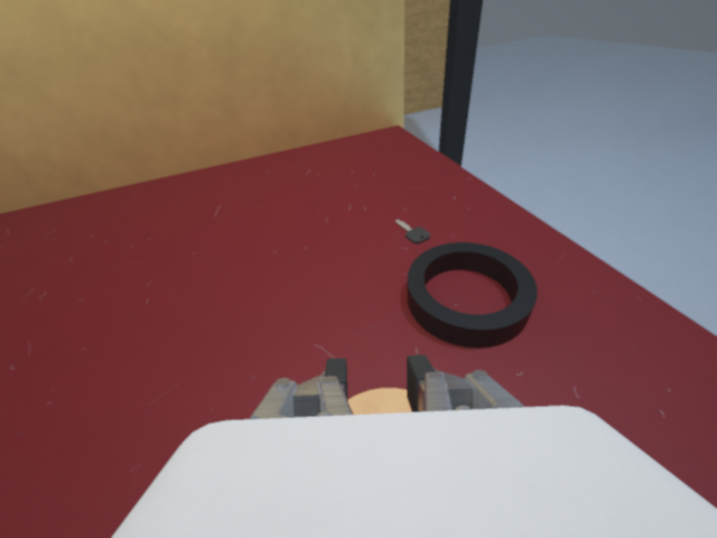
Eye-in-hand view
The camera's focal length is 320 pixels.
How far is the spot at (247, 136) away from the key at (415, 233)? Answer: 14.9 inches
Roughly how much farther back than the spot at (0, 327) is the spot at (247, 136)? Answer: 9.6 inches
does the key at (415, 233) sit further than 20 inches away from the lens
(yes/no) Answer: no
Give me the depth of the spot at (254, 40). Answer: 18.9 inches
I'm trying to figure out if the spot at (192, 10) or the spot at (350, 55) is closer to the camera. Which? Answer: the spot at (192, 10)
